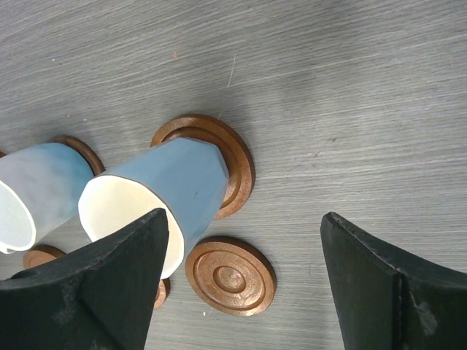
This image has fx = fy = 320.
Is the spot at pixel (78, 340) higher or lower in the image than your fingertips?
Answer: lower
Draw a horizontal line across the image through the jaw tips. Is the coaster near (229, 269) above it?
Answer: nope
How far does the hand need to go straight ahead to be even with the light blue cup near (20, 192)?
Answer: 8.7 centimeters
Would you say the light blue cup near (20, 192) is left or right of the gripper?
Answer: left
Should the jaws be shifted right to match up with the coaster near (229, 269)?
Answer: nope
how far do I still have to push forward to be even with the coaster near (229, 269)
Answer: 7.0 centimeters
